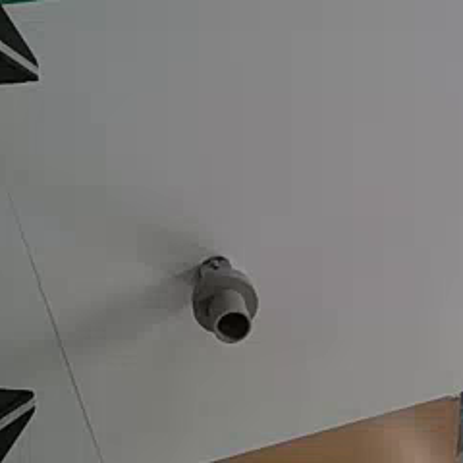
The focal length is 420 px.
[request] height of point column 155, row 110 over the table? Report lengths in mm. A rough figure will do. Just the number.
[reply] 0
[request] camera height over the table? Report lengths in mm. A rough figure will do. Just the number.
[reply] 457
